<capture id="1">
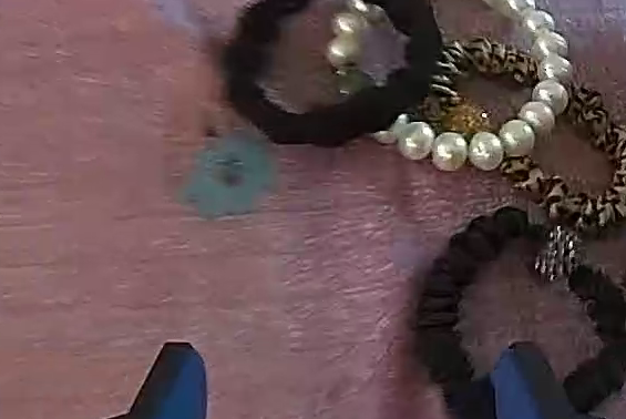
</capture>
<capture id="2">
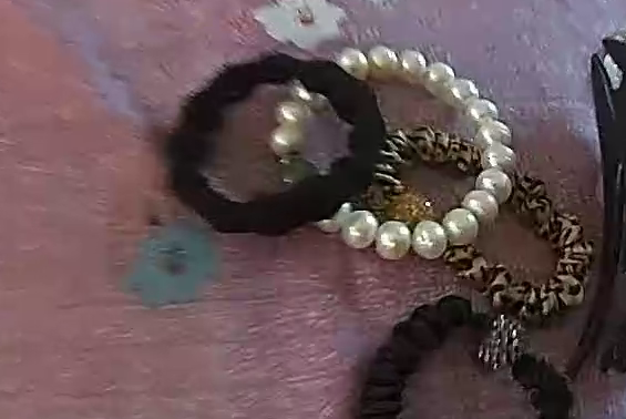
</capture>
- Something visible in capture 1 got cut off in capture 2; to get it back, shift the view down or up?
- down
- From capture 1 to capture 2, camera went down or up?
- up
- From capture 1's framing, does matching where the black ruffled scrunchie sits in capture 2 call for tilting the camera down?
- no
